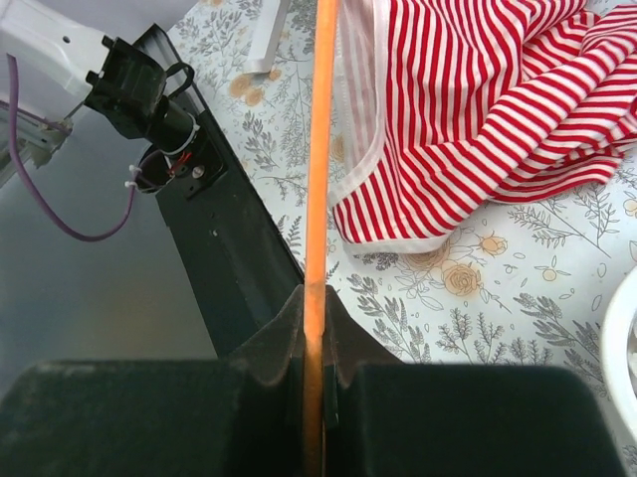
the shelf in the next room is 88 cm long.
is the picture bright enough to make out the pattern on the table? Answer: yeah, the lighting is good enough to see the printed flowers and leaves clearly.
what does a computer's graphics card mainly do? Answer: it handles drawing images and video so they can be shown on a screen.
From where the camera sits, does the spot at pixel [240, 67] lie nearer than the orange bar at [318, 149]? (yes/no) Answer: No.
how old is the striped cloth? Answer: there's no way to tell its age from the photo.
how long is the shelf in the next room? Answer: 88 cm
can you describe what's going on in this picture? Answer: a dark gripper is holding a long orange stick over a table covered with a floral-patterned cloth. there's a crumpled red and white striped cloth on the table and part of a round white dish at the right edge. on the left you can see a white and black robot arm with a purple cable.
